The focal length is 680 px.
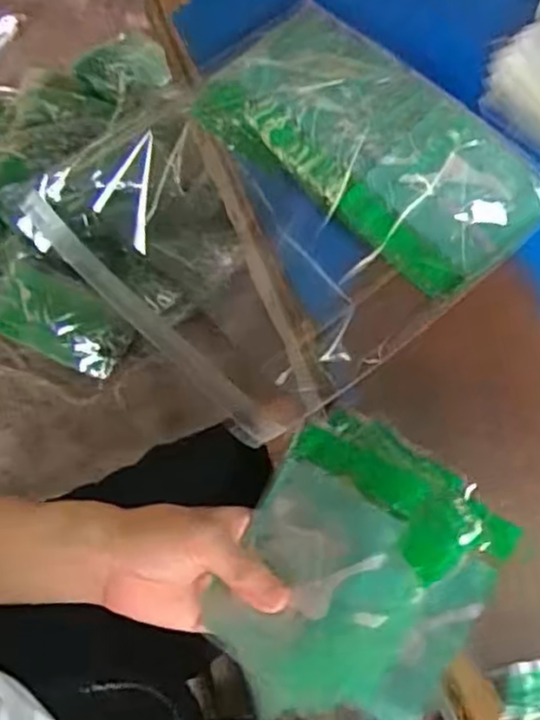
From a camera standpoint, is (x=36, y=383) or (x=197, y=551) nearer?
(x=197, y=551)

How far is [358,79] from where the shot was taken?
0.549m

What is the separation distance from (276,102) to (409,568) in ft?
1.231

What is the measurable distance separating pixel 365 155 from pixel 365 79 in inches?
3.03

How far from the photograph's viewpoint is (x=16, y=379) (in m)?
1.314

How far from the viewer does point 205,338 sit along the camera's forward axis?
1.343 m

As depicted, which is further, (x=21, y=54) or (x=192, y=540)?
(x=21, y=54)

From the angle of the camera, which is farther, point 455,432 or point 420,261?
point 420,261

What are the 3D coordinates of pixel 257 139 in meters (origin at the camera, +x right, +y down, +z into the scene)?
(-0.008, -0.174, 0.544)

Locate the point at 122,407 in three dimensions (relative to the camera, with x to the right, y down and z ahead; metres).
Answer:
(-0.265, 0.088, 1.305)

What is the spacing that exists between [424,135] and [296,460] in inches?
10.79

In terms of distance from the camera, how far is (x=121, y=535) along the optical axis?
42.0 cm

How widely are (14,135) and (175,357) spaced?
1.775 ft

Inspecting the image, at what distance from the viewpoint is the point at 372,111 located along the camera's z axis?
1.774 ft

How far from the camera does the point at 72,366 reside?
4.274ft

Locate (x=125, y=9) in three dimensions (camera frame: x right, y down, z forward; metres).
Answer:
(-0.354, -0.879, 1.770)

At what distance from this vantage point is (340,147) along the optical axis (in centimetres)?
53.3

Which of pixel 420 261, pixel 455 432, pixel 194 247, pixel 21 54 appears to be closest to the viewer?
pixel 455 432

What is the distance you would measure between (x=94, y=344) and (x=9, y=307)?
0.631 ft

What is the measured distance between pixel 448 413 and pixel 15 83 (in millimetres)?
1510

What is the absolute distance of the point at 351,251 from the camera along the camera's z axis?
1.680 ft

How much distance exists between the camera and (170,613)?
0.428 meters

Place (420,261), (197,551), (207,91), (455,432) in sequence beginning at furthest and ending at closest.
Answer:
(207,91), (420,261), (455,432), (197,551)
